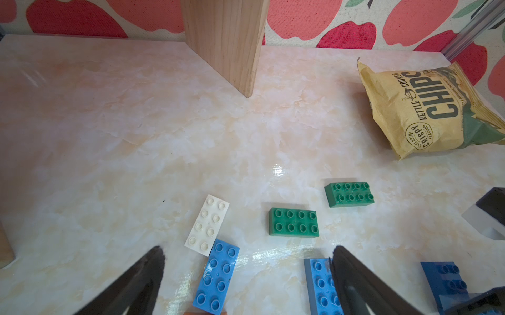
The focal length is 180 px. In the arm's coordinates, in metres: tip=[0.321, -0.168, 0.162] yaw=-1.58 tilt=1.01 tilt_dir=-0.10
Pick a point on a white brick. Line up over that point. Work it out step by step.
White brick: at (207, 225)
Where the gripper would land: (234, 259)
Error right in the picture ≈ -0.034 m
Error up in the picture ≈ 0.036 m
Picture right, in the arm's axes = (cos(yaw), sin(yaw)) = (cos(-1.58), sin(-1.58)) = (-0.009, -1.000)
Picture up, in the arm's axes = (-sin(yaw), cos(yaw)) = (1.000, -0.009)
Move = error right × picture right + error up × picture up = -0.034 × (-0.009, -1.000) + 0.036 × (1.000, -0.009) = (0.036, 0.034) m
Goal = tip + move = (0.321, -0.168) + (0.036, 0.034) = (0.357, -0.134) m
Length of the move = √(0.036² + 0.034²) = 0.050 m
Lined up to begin with (within 0.02 m)? 0.050 ≥ 0.02, so no
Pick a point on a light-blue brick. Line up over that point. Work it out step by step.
Light-blue brick: at (217, 276)
Where the gripper would land: (234, 259)
Error right in the picture ≈ -0.018 m
Error up in the picture ≈ -0.015 m
Picture right, in the arm's axes = (cos(yaw), sin(yaw)) = (cos(-1.58), sin(-1.58)) = (-0.009, -1.000)
Picture up, in the arm's axes = (-sin(yaw), cos(yaw)) = (1.000, -0.009)
Move = error right × picture right + error up × picture up = -0.018 × (-0.009, -1.000) + (-0.015) × (1.000, -0.009) = (-0.015, 0.018) m
Goal = tip + move = (0.321, -0.168) + (-0.015, 0.018) = (0.306, -0.150) m
Length of the move = √((-0.015)² + 0.018²) = 0.023 m
Lined up to begin with (within 0.02 m)? 0.023 ≥ 0.02, so no
